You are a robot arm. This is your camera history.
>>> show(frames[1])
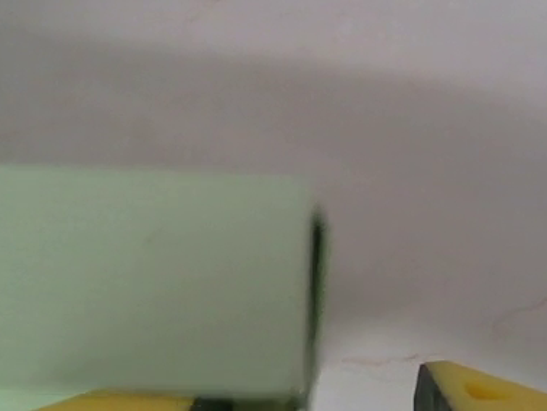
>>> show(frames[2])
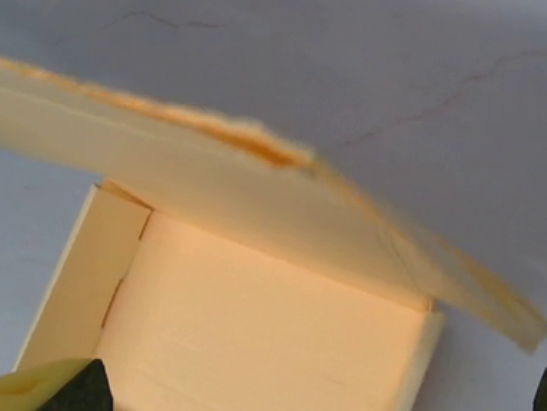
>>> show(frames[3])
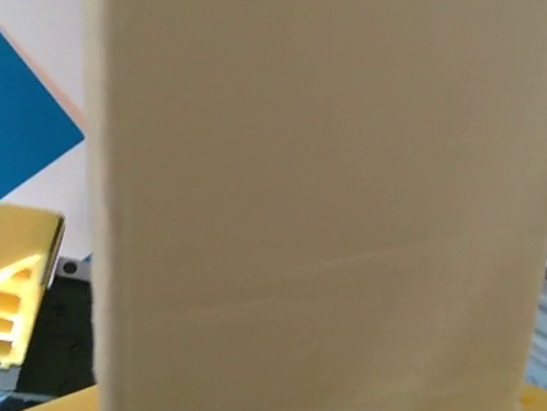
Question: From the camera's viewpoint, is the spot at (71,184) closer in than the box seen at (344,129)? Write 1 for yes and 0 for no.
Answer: 0

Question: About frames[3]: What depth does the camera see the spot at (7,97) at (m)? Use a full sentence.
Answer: From where the picture was taken, the spot at (7,97) is about 0.662 meters away.

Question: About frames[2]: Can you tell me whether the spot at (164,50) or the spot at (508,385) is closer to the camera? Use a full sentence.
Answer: Of the spot at (164,50) and the spot at (508,385), the shallower in depth is the spot at (508,385).

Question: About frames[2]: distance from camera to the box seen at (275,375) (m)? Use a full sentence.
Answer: The box seen at (275,375) sits 0.249 meters from the camera.

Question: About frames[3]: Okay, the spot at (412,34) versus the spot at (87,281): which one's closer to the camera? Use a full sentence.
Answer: Of the spot at (412,34) and the spot at (87,281), the lower depth value goes to the spot at (412,34).

